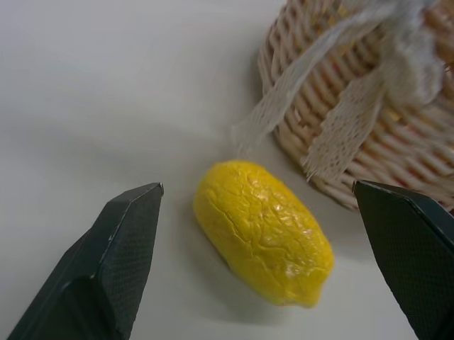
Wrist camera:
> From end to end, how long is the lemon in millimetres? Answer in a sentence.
Taking its longest dimension, the lemon measures about 78 mm.
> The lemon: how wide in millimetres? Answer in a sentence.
The width of the lemon is 46 mm.
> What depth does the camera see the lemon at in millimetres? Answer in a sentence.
Seen from the camera, the lemon lies at a depth of 123 mm.
